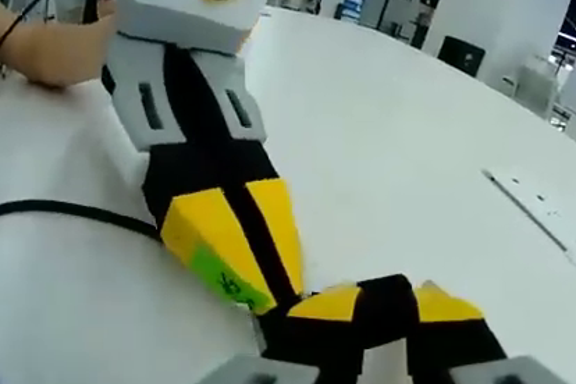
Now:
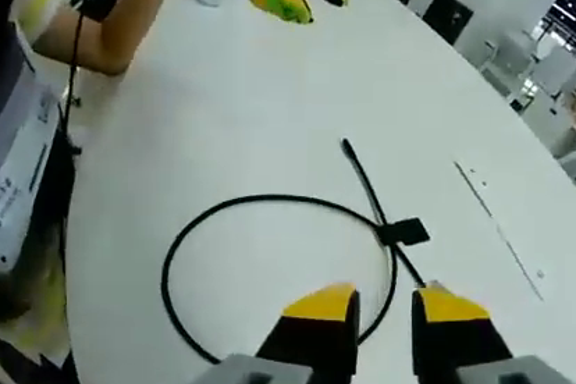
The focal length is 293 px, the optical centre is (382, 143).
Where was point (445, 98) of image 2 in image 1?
[460, 108]
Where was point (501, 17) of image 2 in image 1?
[513, 48]
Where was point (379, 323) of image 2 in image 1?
out of view
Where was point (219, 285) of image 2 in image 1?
out of view
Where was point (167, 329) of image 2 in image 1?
out of view
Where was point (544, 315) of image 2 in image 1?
out of view
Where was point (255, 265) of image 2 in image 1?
out of view
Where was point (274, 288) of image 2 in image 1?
out of view
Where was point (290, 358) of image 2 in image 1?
on the gripper
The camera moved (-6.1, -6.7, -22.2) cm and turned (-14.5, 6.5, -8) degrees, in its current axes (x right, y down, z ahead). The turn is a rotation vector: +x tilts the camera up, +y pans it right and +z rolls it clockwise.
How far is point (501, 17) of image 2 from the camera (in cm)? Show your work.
In image 1: (513, 48)
Lens distortion: too large to triangulate
Estimated depth ≈ 259.7 cm
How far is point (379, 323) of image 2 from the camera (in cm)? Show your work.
In image 1: out of view, so can't triangulate
Estimated depth ≈ 24.3 cm
